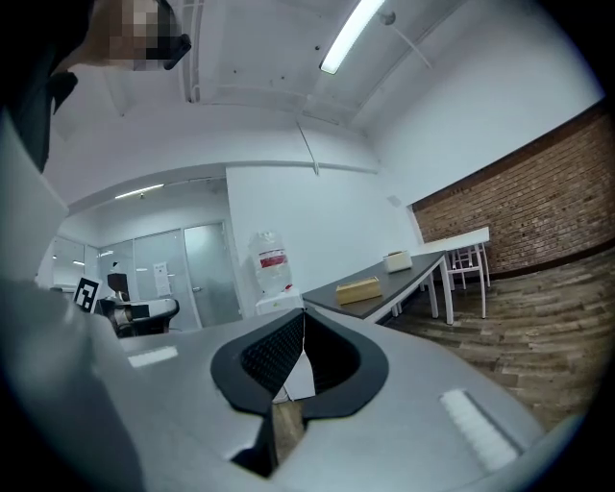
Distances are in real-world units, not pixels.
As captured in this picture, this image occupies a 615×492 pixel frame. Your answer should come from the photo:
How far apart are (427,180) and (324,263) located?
1859 millimetres

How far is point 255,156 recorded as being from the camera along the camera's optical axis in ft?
4.378

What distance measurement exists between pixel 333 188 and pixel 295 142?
75.5 centimetres

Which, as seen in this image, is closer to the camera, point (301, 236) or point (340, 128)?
point (301, 236)

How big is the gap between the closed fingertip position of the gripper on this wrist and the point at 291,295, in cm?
82.1

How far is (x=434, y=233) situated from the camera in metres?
1.763

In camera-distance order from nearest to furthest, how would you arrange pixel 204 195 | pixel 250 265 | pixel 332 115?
1. pixel 250 265
2. pixel 332 115
3. pixel 204 195

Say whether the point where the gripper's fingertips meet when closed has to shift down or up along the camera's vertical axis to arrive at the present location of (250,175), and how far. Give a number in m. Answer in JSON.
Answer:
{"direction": "up", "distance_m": 0.735}

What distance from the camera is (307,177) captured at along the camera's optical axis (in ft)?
5.158

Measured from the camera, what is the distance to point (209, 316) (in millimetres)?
2431

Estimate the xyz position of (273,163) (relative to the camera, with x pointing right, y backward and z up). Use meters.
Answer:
(-0.360, -1.434, 0.862)

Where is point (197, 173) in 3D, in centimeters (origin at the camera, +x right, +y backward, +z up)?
(-109.9, -117.4, 70.6)

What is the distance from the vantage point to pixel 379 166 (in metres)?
2.141

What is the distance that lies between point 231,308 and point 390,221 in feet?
10.934

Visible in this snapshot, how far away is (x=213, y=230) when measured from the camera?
2.845m

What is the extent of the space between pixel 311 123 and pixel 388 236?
2001 millimetres

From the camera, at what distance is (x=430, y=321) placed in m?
1.161

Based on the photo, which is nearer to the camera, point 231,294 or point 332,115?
point 332,115

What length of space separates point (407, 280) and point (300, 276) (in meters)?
0.853

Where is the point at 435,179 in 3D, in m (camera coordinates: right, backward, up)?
(1.732, -1.473, 0.865)

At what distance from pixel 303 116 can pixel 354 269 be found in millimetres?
2271

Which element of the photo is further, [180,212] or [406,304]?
[180,212]

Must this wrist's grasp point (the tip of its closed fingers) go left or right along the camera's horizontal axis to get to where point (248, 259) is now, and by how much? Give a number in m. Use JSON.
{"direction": "left", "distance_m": 0.475}

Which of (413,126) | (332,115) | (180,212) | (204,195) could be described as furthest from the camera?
(204,195)

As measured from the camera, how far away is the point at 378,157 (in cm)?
217.1

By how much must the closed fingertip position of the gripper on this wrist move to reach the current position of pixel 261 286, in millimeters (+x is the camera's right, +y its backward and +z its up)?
(-304, -852, -247)

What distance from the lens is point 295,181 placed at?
1499 mm
